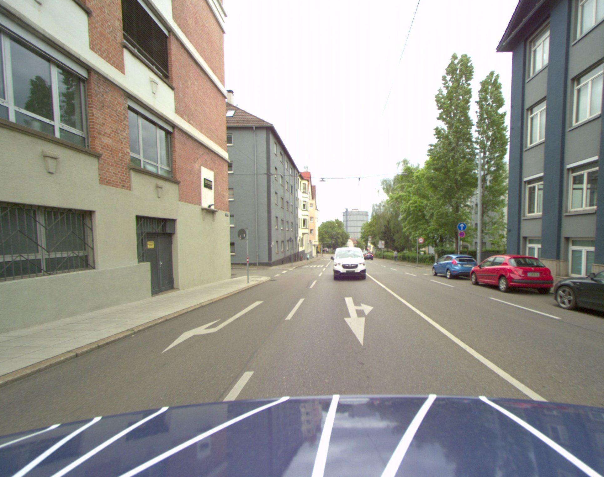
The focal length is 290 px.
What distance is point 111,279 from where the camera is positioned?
8.93 metres

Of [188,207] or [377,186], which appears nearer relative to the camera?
[188,207]

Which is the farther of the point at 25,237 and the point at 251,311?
the point at 251,311

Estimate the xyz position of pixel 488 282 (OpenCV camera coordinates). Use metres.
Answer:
(8.00, 1.86, 11.22)

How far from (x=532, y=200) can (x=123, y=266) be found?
19.9m

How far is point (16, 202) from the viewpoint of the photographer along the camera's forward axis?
6629mm

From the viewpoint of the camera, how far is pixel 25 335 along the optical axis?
655 centimetres

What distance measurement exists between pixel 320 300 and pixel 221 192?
978 centimetres

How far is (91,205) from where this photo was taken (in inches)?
331

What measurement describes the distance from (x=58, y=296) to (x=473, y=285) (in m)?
14.7

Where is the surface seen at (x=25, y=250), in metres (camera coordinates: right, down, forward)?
(-5.90, 0.29, 7.01)

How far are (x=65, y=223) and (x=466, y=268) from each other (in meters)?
16.8

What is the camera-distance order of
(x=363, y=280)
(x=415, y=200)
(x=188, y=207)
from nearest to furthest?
1. (x=188, y=207)
2. (x=363, y=280)
3. (x=415, y=200)

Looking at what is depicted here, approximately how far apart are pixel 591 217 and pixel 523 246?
443 centimetres

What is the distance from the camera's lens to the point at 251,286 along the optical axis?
1505 centimetres

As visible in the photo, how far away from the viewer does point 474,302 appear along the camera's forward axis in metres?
8.60

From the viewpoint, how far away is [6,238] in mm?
6558

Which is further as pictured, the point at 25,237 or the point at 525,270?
the point at 525,270

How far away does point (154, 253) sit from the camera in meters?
11.3

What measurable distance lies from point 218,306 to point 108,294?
3005mm

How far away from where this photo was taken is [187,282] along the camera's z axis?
42.7 ft

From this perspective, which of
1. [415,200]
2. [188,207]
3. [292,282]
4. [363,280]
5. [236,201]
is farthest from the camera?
[415,200]

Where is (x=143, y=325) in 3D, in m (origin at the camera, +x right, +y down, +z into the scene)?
(-3.72, 2.11, 7.31)
